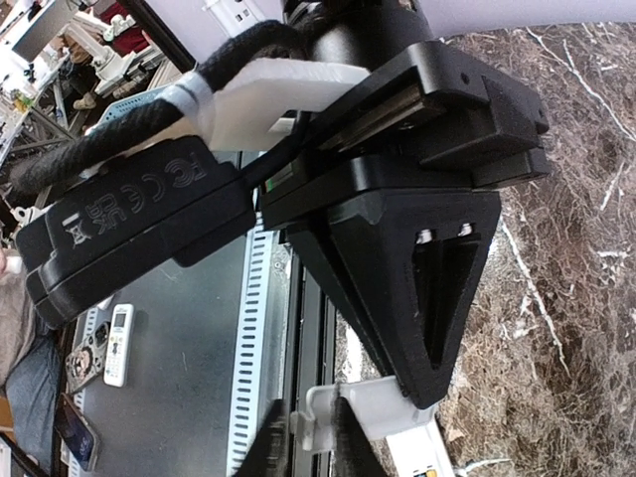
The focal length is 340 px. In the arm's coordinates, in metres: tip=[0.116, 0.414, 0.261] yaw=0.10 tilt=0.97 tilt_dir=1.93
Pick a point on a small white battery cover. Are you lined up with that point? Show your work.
Small white battery cover: pixel (378, 405)
Going straight down, the gripper lands at: (314, 411)
Gap right in the image: about 0.017 m
Gap up in the image: about 0.000 m
Image right, in the arm's axes = (cos(yaw), sin(yaw)) = (cos(0.10), sin(0.10)) = (0.995, 0.100)
Image up, in the arm's axes = (-sin(yaw), cos(yaw)) = (-0.100, 0.995)
Move = gap right * image right + gap up * image up = 0.017 * (0.995, 0.100) + 0.000 * (-0.100, 0.995) = (0.017, 0.002) m
New position = tip + move = (0.116, 0.414) + (0.017, 0.002) = (0.133, 0.416) m
Length of the move = sqrt(0.017^2 + 0.002^2) = 0.017 m
Lined up (within 0.02 m)? 0.017 < 0.02, so yes
